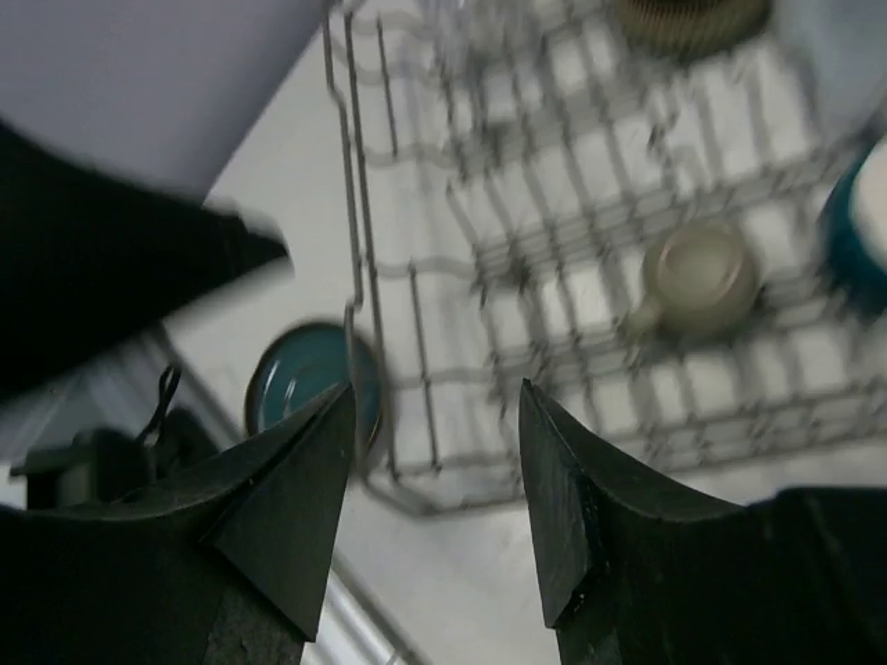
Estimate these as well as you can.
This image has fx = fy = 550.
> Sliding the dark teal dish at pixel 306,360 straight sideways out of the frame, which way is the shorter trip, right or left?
left
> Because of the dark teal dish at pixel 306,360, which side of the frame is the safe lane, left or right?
right
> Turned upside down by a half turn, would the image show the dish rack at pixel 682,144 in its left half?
yes
